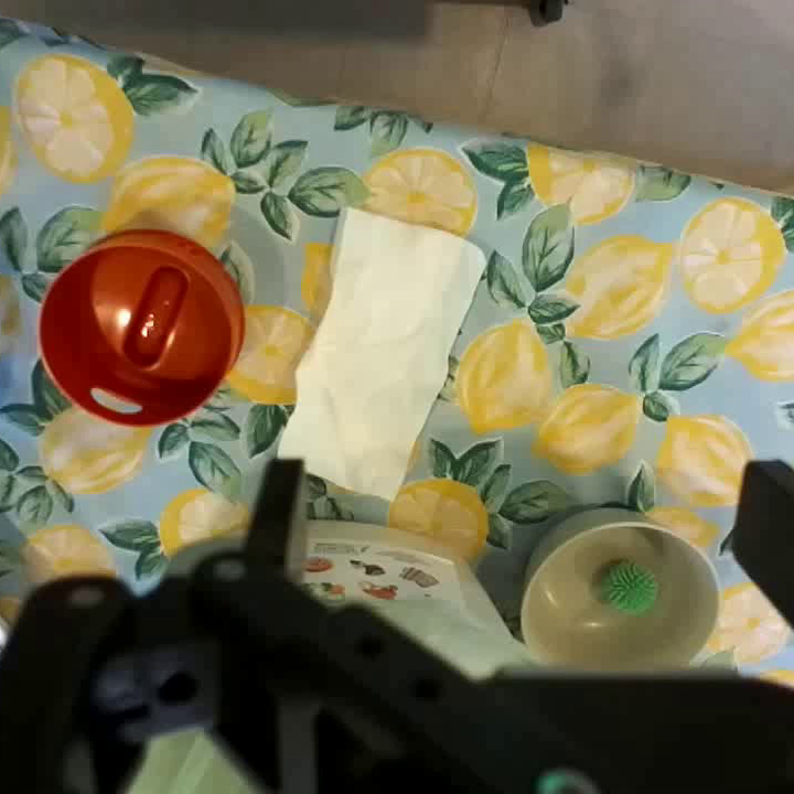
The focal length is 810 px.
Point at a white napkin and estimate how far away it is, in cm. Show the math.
Position in the image: (374, 367)
Opposite edges: (341, 485), (417, 227)
Apparent size = sqrt((417 - 341)**2 + (485 - 227)**2) = 269 px
Actual size ~ 19.5 cm
Distance = focal length * actual size / apparent size = 810 * 19.5 / 269 = 58.7 cm
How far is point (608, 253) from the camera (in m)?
0.564
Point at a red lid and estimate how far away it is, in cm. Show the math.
Position in the image: (143, 312)
Opposite edges: (70, 400), (213, 257)
Apparent size = sqrt((213 - 70)**2 + (400 - 257)**2) = 202 px
Actual size ~ 13.0 cm
Distance = focal length * actual size / apparent size = 810 * 13.0 / 202 = 52.1 cm
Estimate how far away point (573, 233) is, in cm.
55.9
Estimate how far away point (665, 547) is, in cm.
60.9
